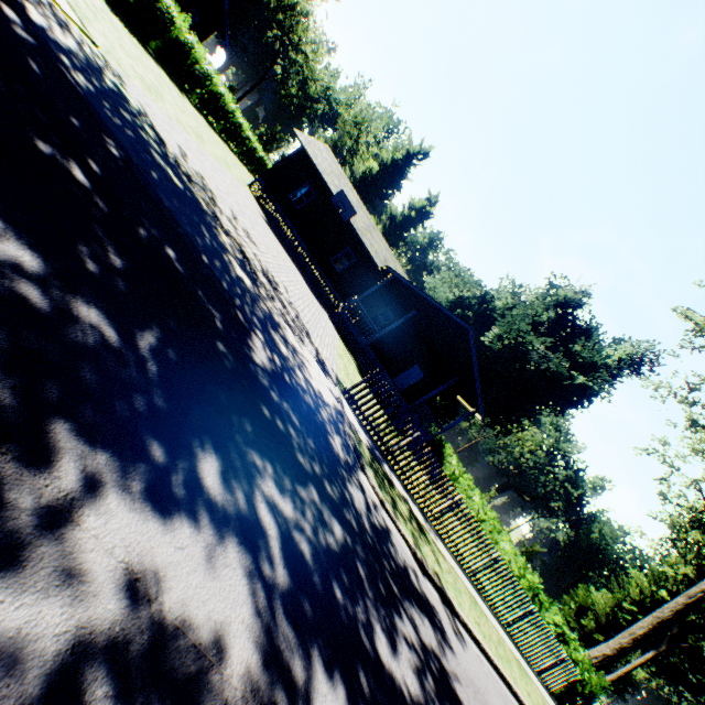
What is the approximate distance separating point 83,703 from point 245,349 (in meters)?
4.18

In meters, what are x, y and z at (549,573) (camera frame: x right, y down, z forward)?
(44.21, 49.66, 79.25)

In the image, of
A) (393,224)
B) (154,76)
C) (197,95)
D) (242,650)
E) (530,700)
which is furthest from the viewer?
(393,224)

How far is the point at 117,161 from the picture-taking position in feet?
16.8

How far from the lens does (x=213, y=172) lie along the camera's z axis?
43.4ft

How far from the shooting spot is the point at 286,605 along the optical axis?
2842 millimetres

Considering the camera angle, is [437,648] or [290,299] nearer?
[437,648]

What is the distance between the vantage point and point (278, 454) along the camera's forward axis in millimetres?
4270

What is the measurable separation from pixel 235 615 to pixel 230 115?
1354 inches

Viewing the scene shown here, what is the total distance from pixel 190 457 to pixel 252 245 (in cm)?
1011

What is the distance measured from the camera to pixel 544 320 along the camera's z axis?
37.0 m

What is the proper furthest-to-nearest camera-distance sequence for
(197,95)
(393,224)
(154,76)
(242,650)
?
(393,224)
(197,95)
(154,76)
(242,650)

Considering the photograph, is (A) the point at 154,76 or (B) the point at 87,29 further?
(A) the point at 154,76

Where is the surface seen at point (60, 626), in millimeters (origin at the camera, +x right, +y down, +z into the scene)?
(-1238, 1159, 1492)

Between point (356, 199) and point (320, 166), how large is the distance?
5.25m

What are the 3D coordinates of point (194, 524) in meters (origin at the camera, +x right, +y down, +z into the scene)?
(-1.11, 1.21, 2.46)

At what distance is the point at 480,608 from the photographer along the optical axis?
32.2 feet

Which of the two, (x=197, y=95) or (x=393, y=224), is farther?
(x=393, y=224)

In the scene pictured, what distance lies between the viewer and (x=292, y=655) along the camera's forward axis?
258cm

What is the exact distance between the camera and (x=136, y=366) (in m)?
2.88

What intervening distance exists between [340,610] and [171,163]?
9082 millimetres

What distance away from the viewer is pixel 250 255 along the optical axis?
10.3 meters

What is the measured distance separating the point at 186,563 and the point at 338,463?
162 inches
